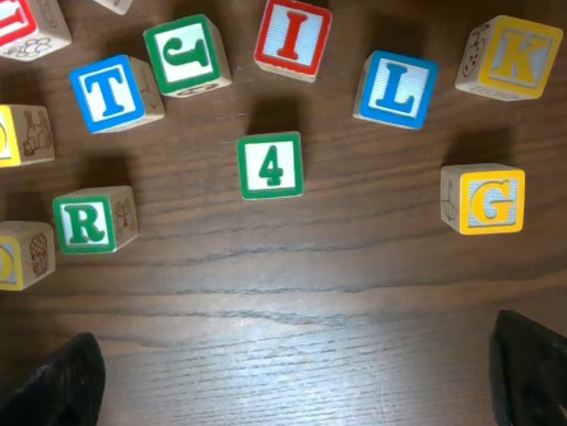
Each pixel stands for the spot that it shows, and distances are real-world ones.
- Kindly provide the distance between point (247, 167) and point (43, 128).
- ~118 millimetres
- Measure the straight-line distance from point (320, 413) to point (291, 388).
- ~25 millimetres
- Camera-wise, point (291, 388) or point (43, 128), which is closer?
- point (43, 128)
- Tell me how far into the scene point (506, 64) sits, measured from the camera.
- ~180 millimetres
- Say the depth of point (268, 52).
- ~186 millimetres
